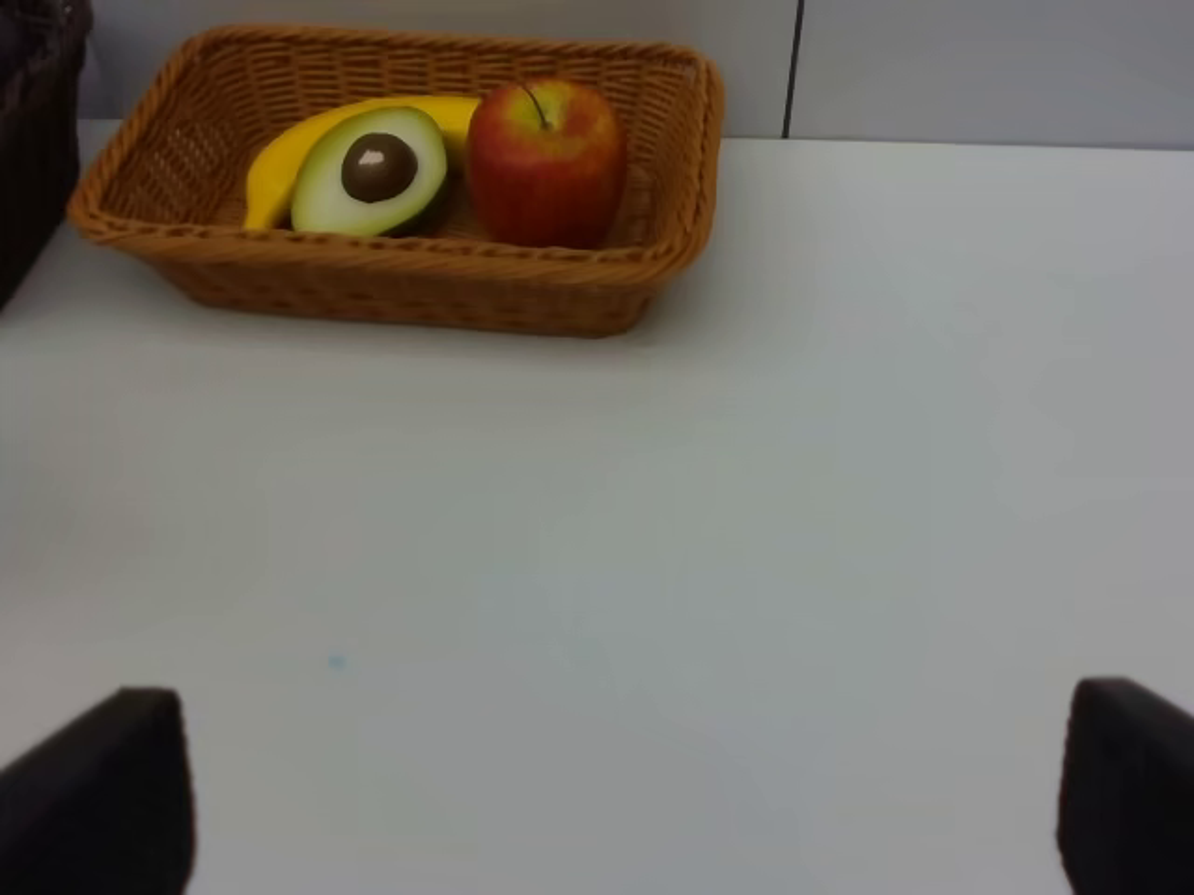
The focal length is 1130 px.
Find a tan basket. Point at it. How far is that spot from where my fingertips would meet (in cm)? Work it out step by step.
Where the fingertips would meet: at (624, 732), depth ≈ 12.0 cm
Tan basket: at (159, 196), depth ≈ 58.8 cm
Ahead = object depth − fingertip depth = 58.8 − 12.0 = 46.8 cm
Right of the fingertips ≈ -22.9 cm
Down from the fingertips ≈ -16.0 cm
Straight-line distance = √(ahead² + right² + down²) = √(46.8² + (-22.9)² + (-16.0)²) = 54.5 cm
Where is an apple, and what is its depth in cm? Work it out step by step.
Position in the image: (545, 166)
Edges: (467, 163), (627, 163)
Span in pixels = 627 − 467 = 160 px
Actual span ≈ 7.9 cm
Depth = focal length × actual span / span in pixels = 1130 × 7.9 / 160 = 55.8 cm
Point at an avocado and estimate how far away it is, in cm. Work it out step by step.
Position in the image: (375, 172)
Edges: (299, 171), (446, 171)
Span in pixels = 446 − 299 = 147 px
Actual span ≈ 7.5 cm
Depth = focal length × actual span / span in pixels = 1130 × 7.5 / 147 = 57.7 cm
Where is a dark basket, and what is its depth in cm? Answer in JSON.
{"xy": [40, 97], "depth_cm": 54.6}
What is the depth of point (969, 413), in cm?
54.6
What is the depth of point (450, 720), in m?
0.428
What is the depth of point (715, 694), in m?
0.439
